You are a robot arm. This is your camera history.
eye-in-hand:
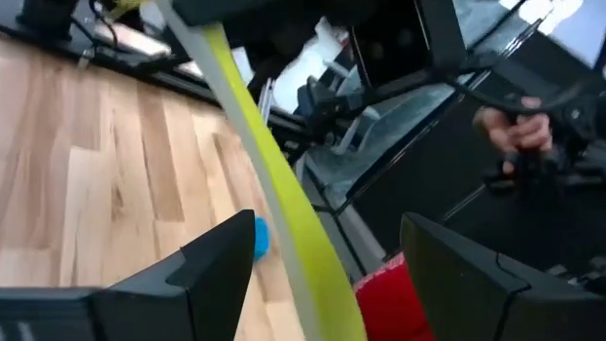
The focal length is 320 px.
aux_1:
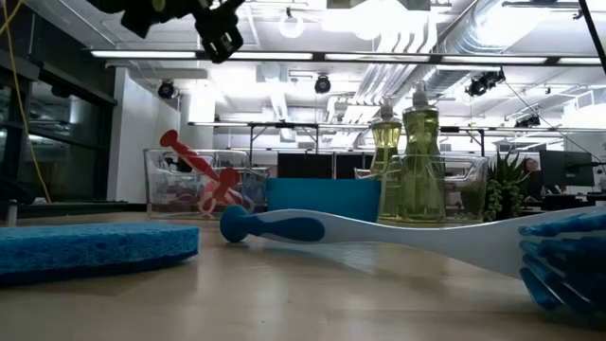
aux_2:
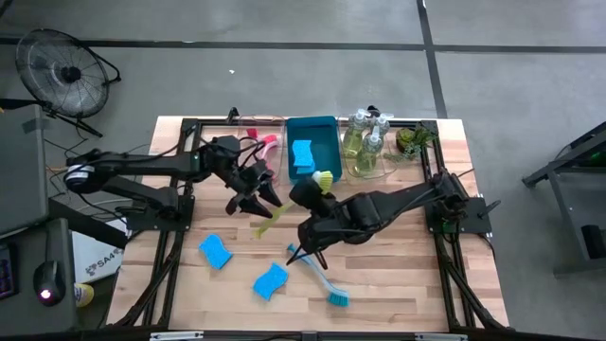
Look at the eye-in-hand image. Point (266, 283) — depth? approximately 17.2in
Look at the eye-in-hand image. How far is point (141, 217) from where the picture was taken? approximately 15.1in
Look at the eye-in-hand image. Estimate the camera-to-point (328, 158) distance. approximately 100.6in
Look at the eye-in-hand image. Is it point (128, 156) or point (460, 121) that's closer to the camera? point (128, 156)
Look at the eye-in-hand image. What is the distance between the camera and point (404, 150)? approximately 90.5in
